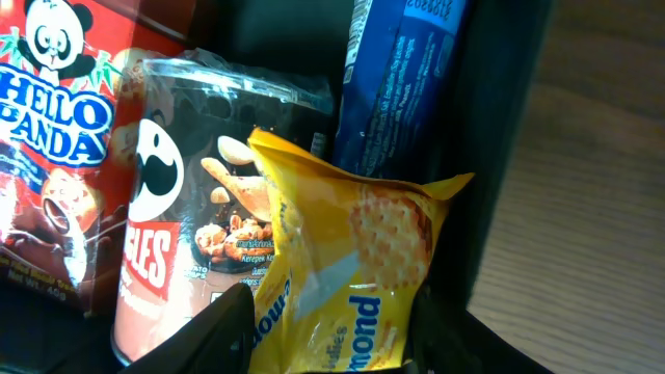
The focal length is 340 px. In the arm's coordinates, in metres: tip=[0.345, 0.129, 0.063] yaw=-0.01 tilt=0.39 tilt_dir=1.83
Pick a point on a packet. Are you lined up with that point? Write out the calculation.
Packet: pixel (402, 35)
Where the gripper would land: (328, 309)
Offset right in the image ≈ 0.021 m
Offset up in the image ≈ 0.084 m
Image right, in the arm's axes = (cos(yaw), sin(yaw)) = (cos(-0.01), sin(-0.01)) = (1.000, -0.010)
Image up, in the arm's axes = (-sin(yaw), cos(yaw)) = (0.010, 1.000)
Move = offset right · image right + offset up · image up = 0.021 · (1.000, -0.010) + 0.084 · (0.010, 1.000) = (0.022, 0.084) m
Target = tip + move = (0.345, 0.129) + (0.022, 0.084) = (0.367, 0.213) m
Distance to move = √(0.022² + 0.084²) = 0.087 m
Lined up (within 0.02 m)? 0.087 ≥ 0.02, so no
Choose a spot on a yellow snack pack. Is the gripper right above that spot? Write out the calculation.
Yellow snack pack: pixel (356, 223)
Where the gripper would land: (328, 309)
Offset right in the image ≈ 0.008 m
Offset up in the image ≈ 0.026 m
Image right, in the arm's axes = (cos(yaw), sin(yaw)) = (cos(-0.01), sin(-0.01)) = (1.000, -0.010)
Image up, in the arm's axes = (-sin(yaw), cos(yaw)) = (0.010, 1.000)
Move = offset right · image right + offset up · image up = 0.008 · (1.000, -0.010) + 0.026 · (0.010, 1.000) = (0.008, 0.026) m
Target = tip + move = (0.345, 0.129) + (0.008, 0.026) = (0.353, 0.155) m
Distance to move = √(0.008² + 0.026²) = 0.027 m
Lined up (within 0.02 m)? 0.027 ≥ 0.02, so no
